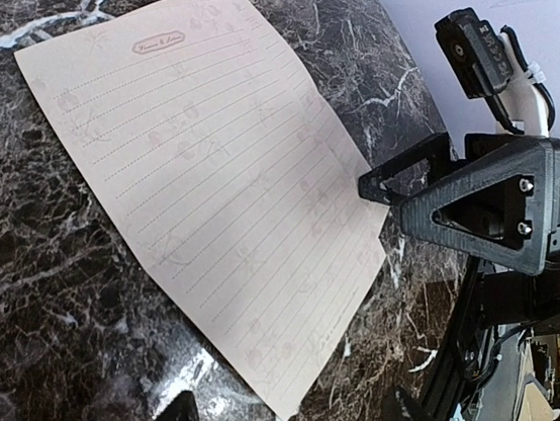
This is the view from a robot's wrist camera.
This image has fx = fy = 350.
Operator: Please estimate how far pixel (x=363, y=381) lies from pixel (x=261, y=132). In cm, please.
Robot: 16.5 cm
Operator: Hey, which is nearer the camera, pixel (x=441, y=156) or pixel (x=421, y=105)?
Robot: pixel (x=441, y=156)
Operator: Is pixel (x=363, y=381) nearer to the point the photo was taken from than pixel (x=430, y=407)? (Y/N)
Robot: Y
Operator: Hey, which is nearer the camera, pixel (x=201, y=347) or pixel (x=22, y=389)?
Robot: pixel (x=22, y=389)
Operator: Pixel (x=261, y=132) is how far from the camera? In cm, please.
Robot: 18.8 cm
